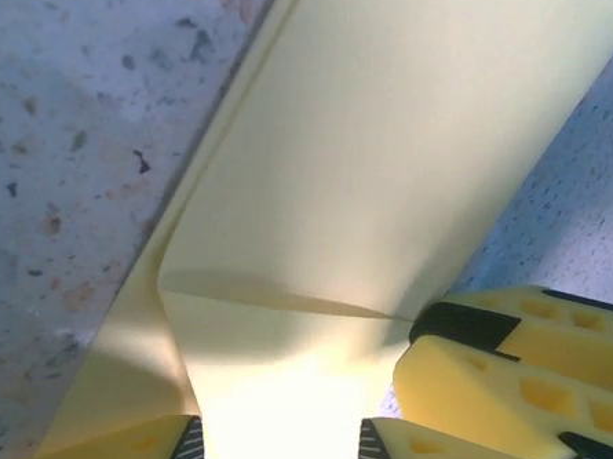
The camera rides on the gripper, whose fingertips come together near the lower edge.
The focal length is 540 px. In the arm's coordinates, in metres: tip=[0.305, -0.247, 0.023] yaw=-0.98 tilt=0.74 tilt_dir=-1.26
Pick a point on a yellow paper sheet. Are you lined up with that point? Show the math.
Yellow paper sheet: at (429, 47)
Going straight down, the gripper lands at: (234, 391)
Gap right in the image: about 0.044 m
Gap up in the image: about 0.055 m
Image right, in the arm's axes = (cos(yaw), sin(yaw)) = (cos(-0.98), sin(-0.98)) = (0.557, -0.830)
Image up, in the arm's axes = (-sin(yaw), cos(yaw)) = (0.830, 0.557)
Move = gap right * image right + gap up * image up = 0.044 * (0.557, -0.830) + 0.055 * (0.830, 0.557) = (0.070, -0.006) m
New position = tip + move = (0.305, -0.247) + (0.070, -0.006) = (0.375, -0.253) m
Length of the move = sqrt(0.070^2 + (-0.006)^2) = 0.070 m
Lined up (within 0.02 m)? 0.070 >= 0.02, so no
